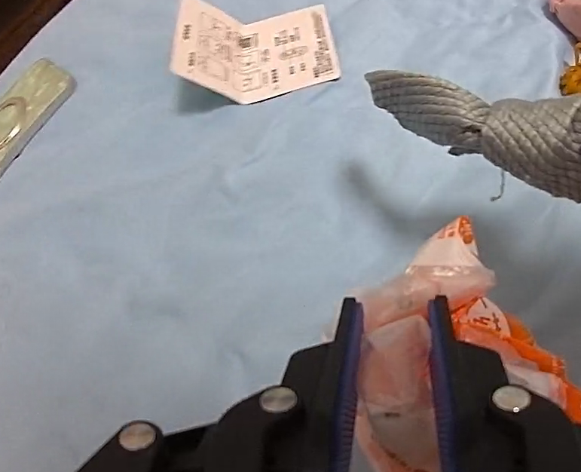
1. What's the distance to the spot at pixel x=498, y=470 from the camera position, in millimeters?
60 mm
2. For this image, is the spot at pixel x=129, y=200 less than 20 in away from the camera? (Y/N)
Y
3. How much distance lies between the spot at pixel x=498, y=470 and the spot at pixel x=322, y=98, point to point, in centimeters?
27.0 cm
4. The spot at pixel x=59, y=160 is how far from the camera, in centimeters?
32.2 cm
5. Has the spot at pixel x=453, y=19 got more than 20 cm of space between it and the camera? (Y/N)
Y
